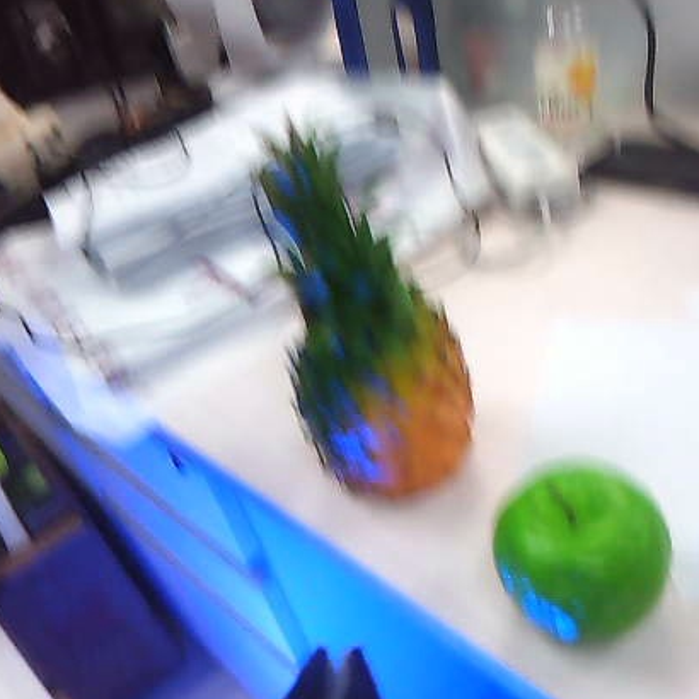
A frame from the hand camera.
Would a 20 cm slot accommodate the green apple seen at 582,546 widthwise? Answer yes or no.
Yes.

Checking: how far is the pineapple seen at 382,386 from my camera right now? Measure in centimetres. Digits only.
39.3

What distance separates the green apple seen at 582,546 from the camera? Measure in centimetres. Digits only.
33.2

